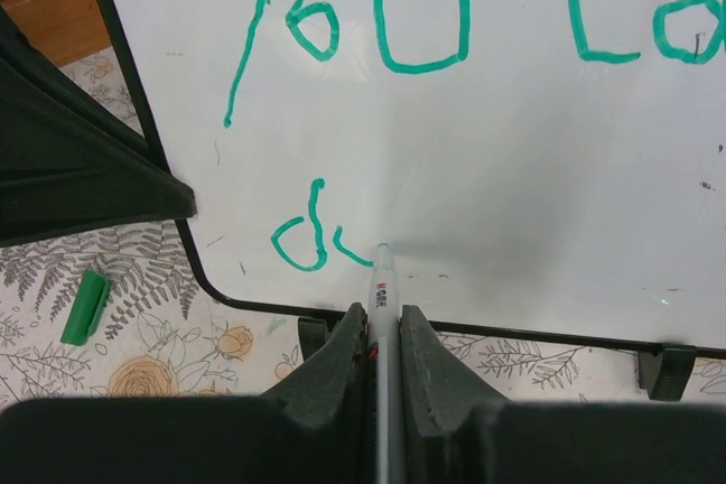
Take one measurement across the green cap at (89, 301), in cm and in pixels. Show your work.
Real size ≈ 3.9 cm
Edges: (75, 344), (98, 275)
Apparent size = √((98 − 75)² + (344 − 275)²) = 73 px
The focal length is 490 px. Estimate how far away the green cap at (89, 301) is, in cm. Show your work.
Distance from the camera = focal length × real size / apparent size = 490 × 3.9 / 73 = 26.2 cm
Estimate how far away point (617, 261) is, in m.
0.189
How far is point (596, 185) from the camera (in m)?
0.172
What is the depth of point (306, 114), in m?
0.176
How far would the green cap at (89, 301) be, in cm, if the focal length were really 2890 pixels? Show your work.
Distance from the camera = focal length × real size / apparent size = 2890 × 3.9 / 73 = 154.4 cm
